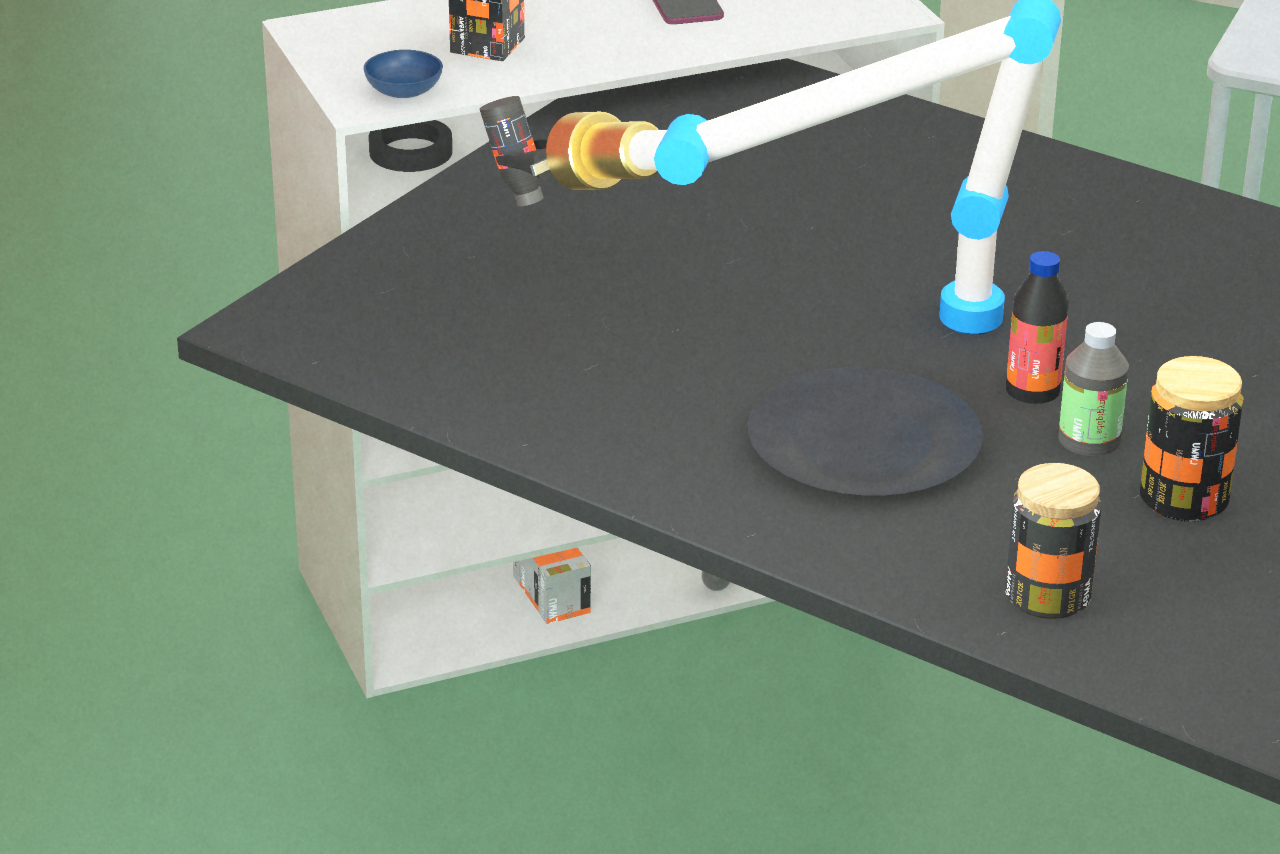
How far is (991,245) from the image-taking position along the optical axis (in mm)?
3171

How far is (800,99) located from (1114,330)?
1.284 ft

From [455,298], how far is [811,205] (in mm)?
455

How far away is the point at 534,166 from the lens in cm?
315.2

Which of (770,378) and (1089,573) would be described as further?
(770,378)

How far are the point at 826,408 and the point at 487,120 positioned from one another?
50.6 cm

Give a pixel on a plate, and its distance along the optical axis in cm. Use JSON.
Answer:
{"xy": [865, 431], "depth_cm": 304.4}

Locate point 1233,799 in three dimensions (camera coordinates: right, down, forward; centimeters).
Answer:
(75.9, 47.6, 381.6)

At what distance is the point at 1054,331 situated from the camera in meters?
3.054

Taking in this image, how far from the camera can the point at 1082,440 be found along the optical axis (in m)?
3.009

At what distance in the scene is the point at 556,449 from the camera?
3020mm

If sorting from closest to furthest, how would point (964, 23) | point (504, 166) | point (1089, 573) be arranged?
point (1089, 573) → point (504, 166) → point (964, 23)

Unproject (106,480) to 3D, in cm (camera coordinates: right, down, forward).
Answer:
(-78.7, 7.9, 440.6)

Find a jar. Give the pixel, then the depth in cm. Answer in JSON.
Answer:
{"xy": [1191, 438], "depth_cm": 286.2}

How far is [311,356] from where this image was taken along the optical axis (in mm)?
3166

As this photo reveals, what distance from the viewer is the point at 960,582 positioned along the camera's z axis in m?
2.833

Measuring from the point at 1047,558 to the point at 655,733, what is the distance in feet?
4.138

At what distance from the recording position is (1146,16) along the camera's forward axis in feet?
18.925

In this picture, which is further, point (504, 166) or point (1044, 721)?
point (1044, 721)
